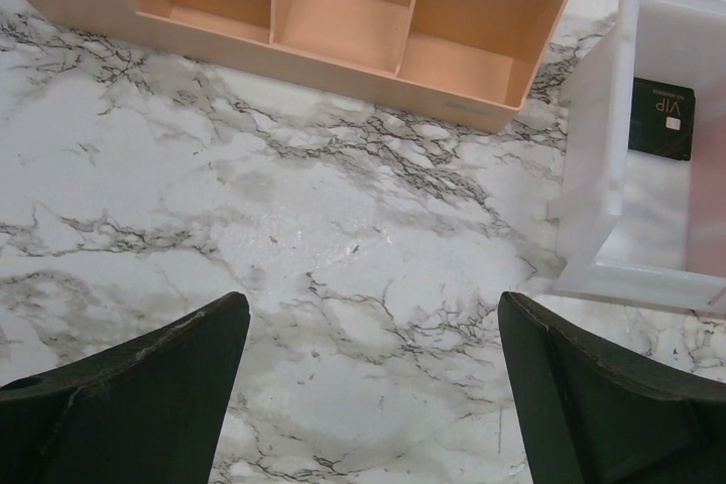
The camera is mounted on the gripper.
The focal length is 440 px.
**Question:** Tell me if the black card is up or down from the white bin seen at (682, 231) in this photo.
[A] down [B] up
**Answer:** B

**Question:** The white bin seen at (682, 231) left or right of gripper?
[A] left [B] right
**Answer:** B

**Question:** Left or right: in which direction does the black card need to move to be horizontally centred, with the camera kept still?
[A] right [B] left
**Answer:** B

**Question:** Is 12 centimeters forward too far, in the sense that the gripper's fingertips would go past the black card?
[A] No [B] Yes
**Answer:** A

